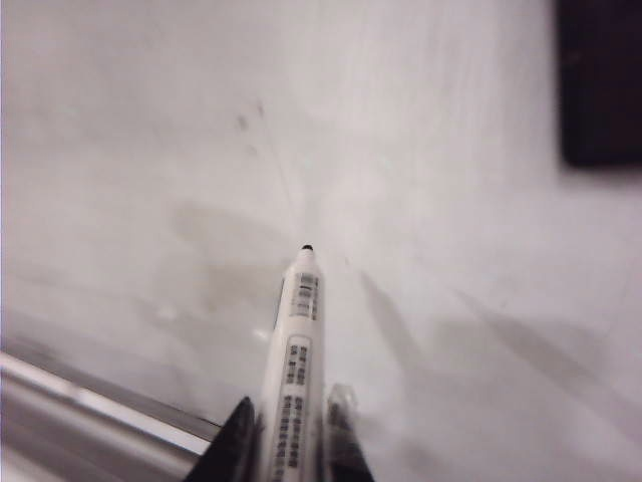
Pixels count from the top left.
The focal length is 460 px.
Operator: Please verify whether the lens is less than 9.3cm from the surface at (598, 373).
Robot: No
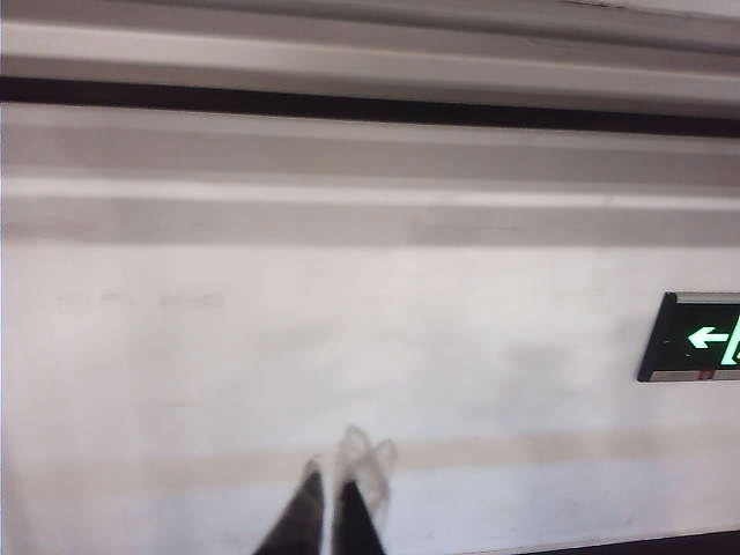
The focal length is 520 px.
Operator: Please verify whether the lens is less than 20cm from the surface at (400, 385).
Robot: No
